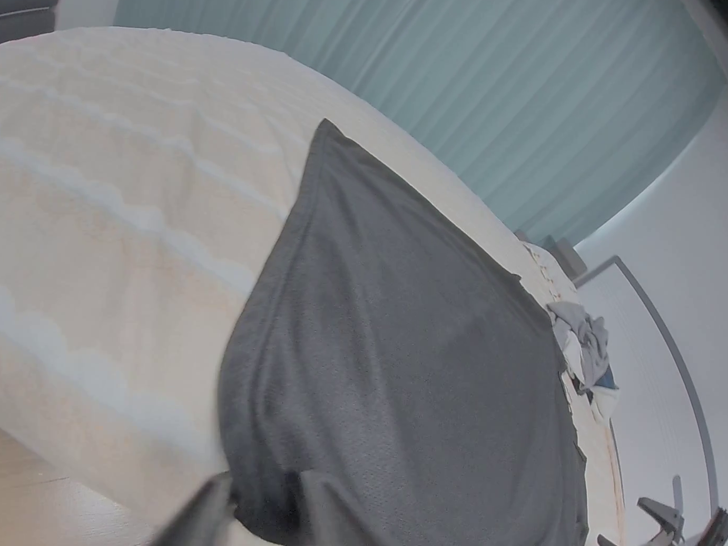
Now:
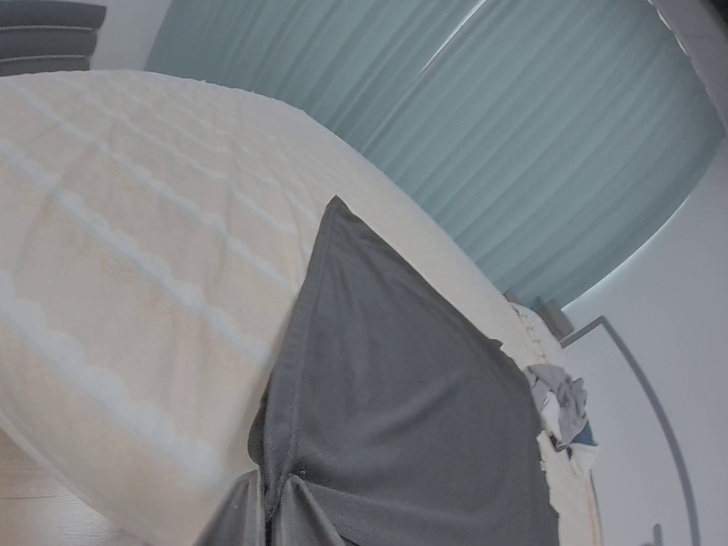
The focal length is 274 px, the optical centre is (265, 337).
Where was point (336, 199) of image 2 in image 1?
[326, 122]
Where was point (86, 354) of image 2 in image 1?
[16, 301]
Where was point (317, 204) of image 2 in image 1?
[304, 128]
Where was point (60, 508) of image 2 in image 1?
[71, 490]
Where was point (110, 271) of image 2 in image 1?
[49, 206]
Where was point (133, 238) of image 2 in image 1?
[77, 169]
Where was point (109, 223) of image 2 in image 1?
[51, 159]
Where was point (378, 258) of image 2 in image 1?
[379, 181]
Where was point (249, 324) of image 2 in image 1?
[224, 247]
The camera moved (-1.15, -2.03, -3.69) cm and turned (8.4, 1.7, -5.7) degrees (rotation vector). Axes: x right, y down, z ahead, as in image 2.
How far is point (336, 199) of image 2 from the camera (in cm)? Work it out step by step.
In image 1: (326, 122)
Lens distortion: too large to triangulate
Depth ≈ 39.5 cm
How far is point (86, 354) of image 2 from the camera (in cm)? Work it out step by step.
In image 1: (16, 301)
Lens distortion: too large to triangulate
Depth ≈ 12.2 cm
